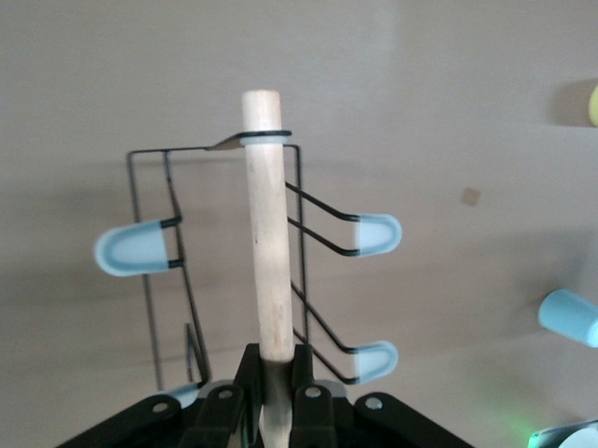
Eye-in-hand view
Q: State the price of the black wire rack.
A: Can't tell from the photo
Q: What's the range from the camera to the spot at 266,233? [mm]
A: 129
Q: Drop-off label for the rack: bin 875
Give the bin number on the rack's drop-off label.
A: The label says bin 875.
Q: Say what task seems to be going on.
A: Handling a stick at a wire rack
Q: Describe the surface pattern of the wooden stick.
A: It has a plain, pale surface with faint wood grain and a few small marks.
